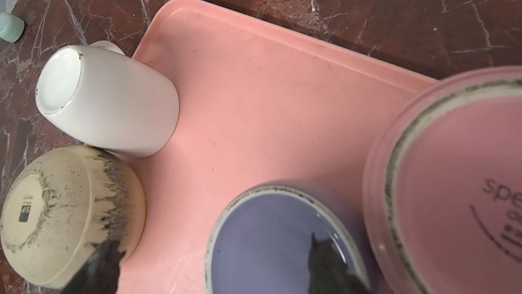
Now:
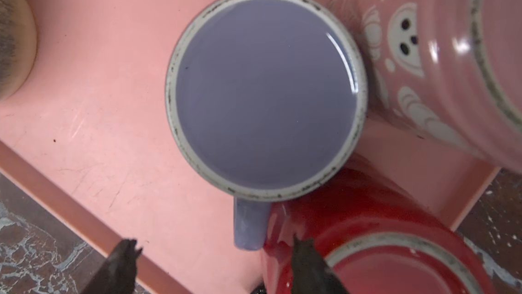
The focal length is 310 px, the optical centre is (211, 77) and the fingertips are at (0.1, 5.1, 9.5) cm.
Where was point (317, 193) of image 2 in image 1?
out of view
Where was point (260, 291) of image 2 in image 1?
out of view
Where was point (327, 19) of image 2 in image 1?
[320, 210]
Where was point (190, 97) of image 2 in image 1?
[224, 279]
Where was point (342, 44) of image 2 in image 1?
[335, 231]
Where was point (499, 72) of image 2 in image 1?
[429, 277]
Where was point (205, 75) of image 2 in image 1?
[231, 259]
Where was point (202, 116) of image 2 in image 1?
out of view
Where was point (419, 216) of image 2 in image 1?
out of view
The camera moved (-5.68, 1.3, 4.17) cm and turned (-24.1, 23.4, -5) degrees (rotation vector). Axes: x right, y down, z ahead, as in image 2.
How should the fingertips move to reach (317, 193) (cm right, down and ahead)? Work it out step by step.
Match in image 1: out of view, so can't triangulate
Depth ≈ 14.2 cm
Right of the camera ≈ 4.9 cm
Down from the camera ≈ 5.0 cm
From the fingertips = (right, down, depth) − fingertips = (4.9, 5.0, 14.2) − (0.1, 5.1, 9.5) = (4.8, -0.1, 4.7) cm
Between the fingers? no
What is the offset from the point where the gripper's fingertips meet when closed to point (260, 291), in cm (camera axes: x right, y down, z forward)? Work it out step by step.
Match in image 1: out of view, so can't triangulate
Depth ≈ 19.4 cm
Right of the camera ≈ 3.1 cm
Down from the camera ≈ 12.5 cm
From the fingertips = (right, down, depth) − fingertips = (3.1, 12.5, 19.4) − (0.1, 5.1, 9.5) = (3.0, 7.4, 9.9) cm
Between the fingers? no
